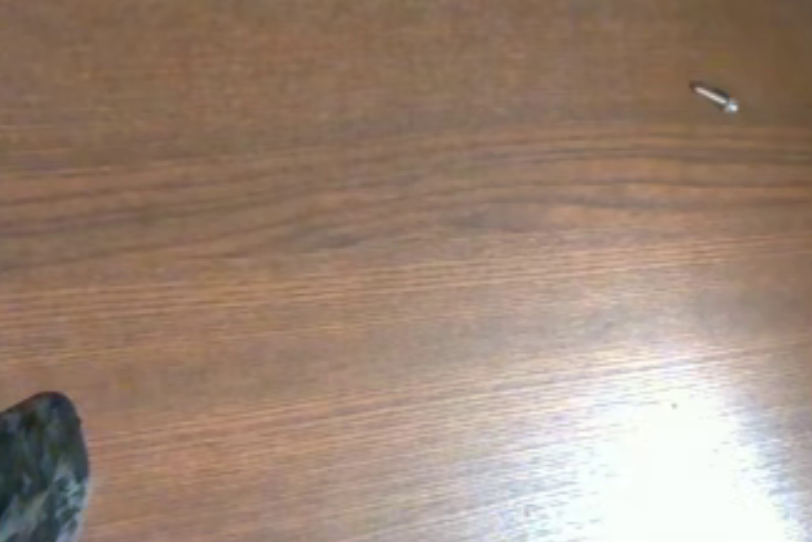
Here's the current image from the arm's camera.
Is the tiny screw located at column 707, row 94 still farther away than 7 in along the line the tool tip is pointing? Answer: yes
With respect to the gripper, is the tiny screw located at column 707, row 94 located on the left or on the right? Answer: right
